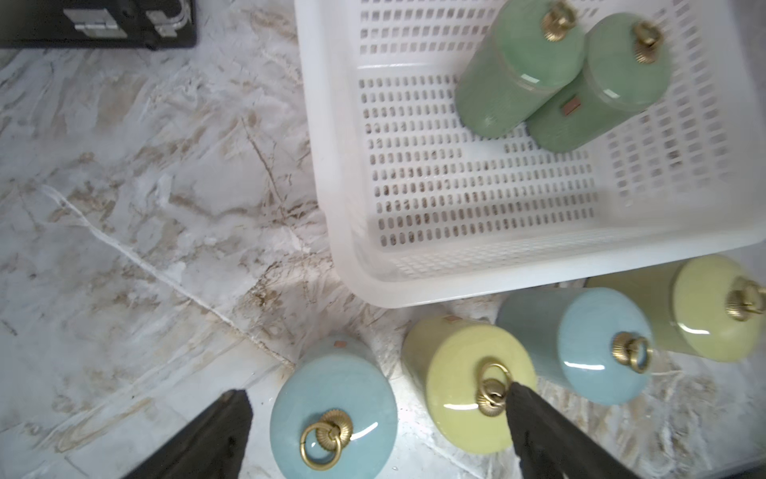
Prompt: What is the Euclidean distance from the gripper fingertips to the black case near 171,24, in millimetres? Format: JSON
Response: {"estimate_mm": 331}

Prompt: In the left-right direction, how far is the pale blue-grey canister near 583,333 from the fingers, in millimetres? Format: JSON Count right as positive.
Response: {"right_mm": 144}

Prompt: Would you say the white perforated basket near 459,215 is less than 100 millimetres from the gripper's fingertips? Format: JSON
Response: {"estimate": false}

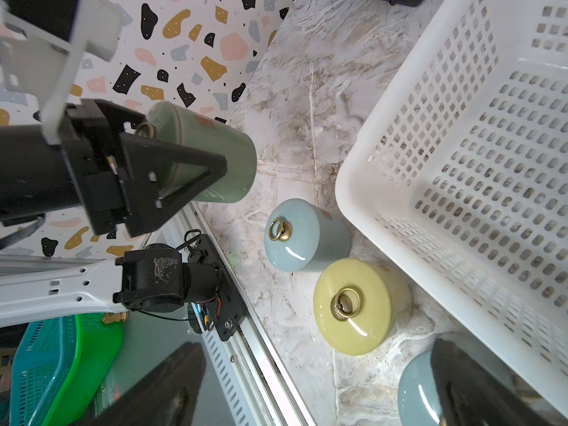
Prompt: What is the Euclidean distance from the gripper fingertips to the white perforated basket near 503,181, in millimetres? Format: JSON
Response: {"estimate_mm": 250}

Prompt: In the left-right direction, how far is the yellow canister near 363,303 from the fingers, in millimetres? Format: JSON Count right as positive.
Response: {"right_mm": 37}

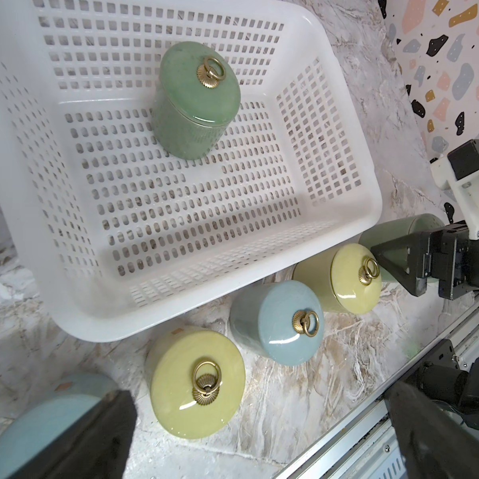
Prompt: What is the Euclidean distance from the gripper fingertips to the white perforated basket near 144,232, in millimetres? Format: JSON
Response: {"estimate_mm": 246}

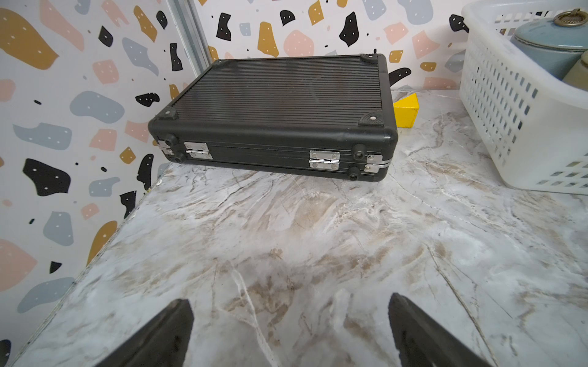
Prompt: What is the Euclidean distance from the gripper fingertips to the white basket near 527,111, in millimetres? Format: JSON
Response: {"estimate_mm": 249}

